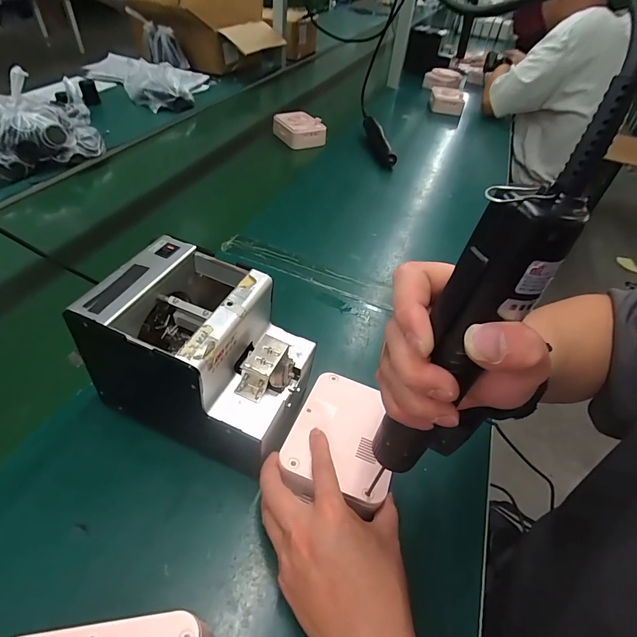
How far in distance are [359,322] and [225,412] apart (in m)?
0.266

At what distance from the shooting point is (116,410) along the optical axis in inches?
15.61

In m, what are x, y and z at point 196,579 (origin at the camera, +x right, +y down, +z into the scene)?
(-0.100, 0.215, 0.321)

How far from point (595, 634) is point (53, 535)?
1.344 feet

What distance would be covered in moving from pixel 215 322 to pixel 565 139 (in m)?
1.384

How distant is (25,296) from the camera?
50.0 cm

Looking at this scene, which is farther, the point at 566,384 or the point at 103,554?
the point at 566,384

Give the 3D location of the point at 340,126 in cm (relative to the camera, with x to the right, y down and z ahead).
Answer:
(5.8, -50.6, 102.9)

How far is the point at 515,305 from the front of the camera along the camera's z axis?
172mm

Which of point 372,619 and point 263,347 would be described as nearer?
point 372,619

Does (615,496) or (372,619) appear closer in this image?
(372,619)

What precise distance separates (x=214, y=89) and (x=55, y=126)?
0.573 meters

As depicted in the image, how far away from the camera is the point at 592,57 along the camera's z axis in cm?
108.3

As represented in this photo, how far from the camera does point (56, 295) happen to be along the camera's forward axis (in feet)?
1.643

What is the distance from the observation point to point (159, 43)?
3.978 ft

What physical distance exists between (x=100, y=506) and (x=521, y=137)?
1459 millimetres

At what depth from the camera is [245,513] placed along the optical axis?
35.9 cm

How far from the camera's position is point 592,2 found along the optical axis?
108.1cm

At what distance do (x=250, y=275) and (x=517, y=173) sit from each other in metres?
1.321

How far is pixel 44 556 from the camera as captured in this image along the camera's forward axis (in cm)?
31.7

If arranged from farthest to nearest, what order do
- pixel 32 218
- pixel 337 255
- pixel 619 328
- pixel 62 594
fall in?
pixel 32 218, pixel 337 255, pixel 619 328, pixel 62 594

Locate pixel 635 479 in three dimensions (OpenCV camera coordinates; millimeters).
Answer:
(239, 121, 293)

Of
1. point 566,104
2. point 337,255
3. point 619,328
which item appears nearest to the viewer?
point 619,328
